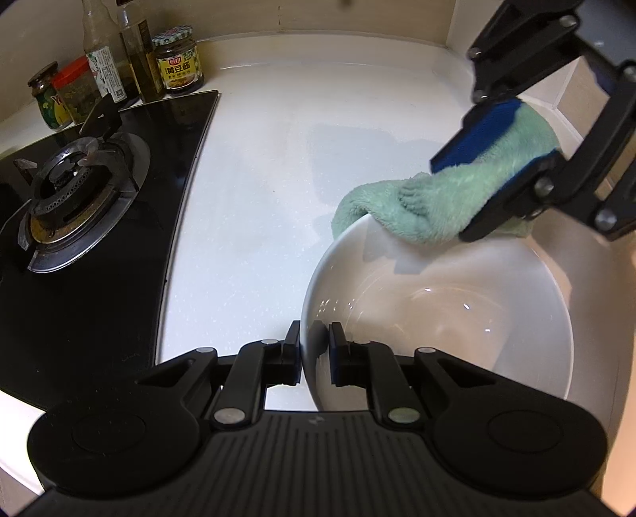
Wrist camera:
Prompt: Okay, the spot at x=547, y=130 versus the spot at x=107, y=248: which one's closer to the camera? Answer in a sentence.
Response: Of the spot at x=547, y=130 and the spot at x=107, y=248, the camera is closer to the spot at x=547, y=130.

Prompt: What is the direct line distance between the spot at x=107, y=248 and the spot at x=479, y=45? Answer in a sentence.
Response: In the real scene, the spot at x=107, y=248 and the spot at x=479, y=45 are separated by 311 millimeters, point to point.

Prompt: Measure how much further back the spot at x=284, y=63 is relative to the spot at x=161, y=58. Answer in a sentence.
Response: The range offset of the spot at x=284, y=63 beyond the spot at x=161, y=58 is 99 millimeters.

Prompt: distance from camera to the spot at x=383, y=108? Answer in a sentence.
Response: In this image, the depth of the spot at x=383, y=108 is roughly 332 millimeters.

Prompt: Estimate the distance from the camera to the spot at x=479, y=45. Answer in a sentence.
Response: The camera is separated from the spot at x=479, y=45 by 107 millimeters.

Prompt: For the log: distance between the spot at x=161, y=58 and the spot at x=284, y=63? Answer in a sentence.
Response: Measured point to point, the spot at x=161, y=58 and the spot at x=284, y=63 are 191 millimeters apart.

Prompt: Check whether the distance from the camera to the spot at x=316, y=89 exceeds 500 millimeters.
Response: nope

